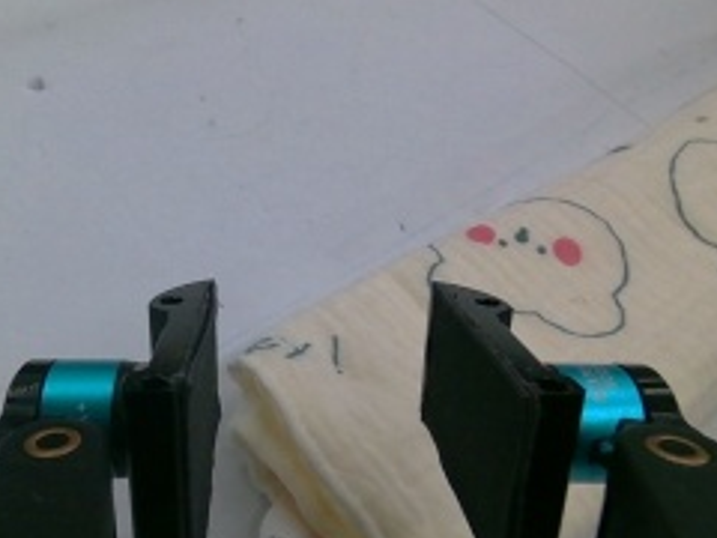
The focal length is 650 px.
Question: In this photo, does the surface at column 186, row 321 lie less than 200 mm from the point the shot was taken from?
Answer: Yes

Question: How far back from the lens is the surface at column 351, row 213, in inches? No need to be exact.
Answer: 8 in

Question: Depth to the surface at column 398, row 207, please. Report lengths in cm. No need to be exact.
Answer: 21 cm

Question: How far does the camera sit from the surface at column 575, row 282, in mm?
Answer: 173 mm

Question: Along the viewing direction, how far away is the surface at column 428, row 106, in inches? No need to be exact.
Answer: 10 in

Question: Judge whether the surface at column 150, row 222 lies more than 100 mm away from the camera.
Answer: Yes

